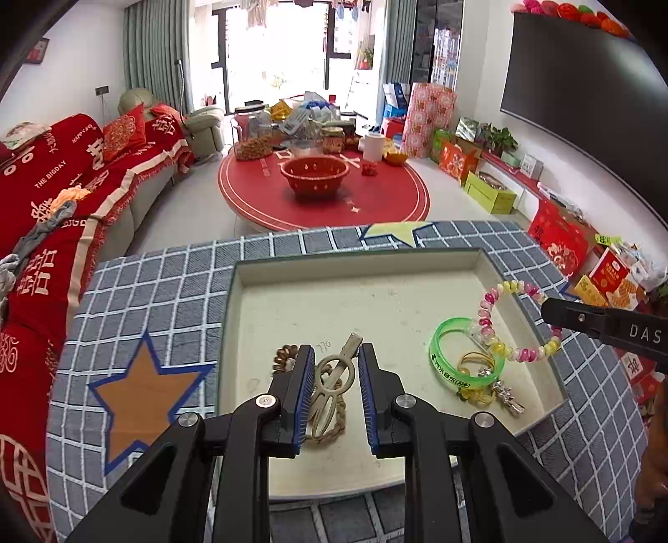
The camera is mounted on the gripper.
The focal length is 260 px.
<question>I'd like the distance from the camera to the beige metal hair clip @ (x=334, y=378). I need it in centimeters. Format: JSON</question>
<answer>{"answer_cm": 12}</answer>
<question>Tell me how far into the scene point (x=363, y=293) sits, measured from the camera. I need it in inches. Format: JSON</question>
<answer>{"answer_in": 11}</answer>
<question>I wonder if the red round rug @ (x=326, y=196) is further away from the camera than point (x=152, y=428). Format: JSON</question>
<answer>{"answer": true}</answer>
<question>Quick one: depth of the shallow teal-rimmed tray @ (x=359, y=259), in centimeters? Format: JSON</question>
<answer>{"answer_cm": 27}</answer>
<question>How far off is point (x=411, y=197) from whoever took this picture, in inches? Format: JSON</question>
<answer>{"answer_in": 27}</answer>
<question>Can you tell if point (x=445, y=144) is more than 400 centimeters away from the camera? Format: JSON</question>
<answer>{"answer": false}</answer>
